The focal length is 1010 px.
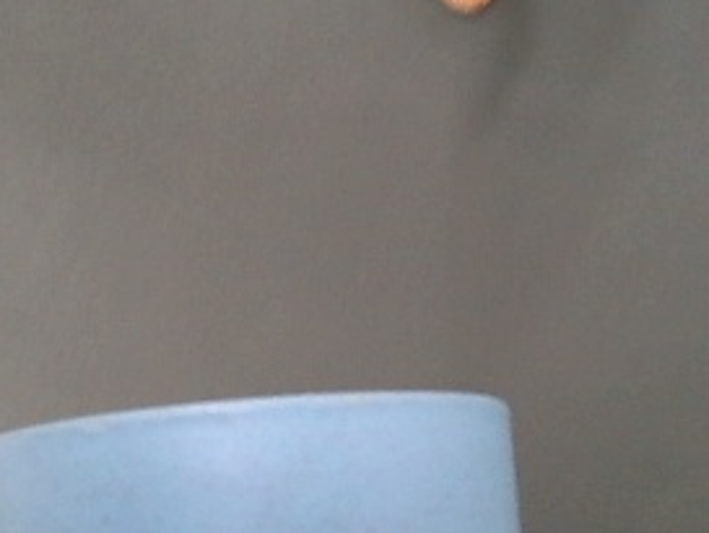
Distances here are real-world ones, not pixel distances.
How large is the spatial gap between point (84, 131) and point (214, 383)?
148 millimetres

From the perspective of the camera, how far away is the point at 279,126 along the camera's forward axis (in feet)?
1.679

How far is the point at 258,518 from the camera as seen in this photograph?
0.112 metres

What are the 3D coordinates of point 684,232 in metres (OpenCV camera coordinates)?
(0.169, -0.017, 0.525)

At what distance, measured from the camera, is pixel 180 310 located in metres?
0.529

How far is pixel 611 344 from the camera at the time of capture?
1.757ft

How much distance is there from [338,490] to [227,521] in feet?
0.044

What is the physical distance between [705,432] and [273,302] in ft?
0.795

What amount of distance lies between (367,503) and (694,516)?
48.8cm

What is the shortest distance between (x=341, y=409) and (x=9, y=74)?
44.0cm

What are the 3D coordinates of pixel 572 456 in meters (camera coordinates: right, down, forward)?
(0.118, 0.104, 0.547)

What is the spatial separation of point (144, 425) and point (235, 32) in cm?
41.5

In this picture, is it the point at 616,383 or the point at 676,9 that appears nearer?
the point at 676,9

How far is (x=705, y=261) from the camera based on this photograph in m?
0.528

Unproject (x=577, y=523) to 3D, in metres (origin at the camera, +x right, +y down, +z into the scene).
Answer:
(0.123, 0.143, 0.554)

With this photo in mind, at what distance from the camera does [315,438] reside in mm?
115

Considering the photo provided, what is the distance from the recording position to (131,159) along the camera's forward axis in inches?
20.23

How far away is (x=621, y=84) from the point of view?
20.10 inches

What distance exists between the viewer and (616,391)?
540mm
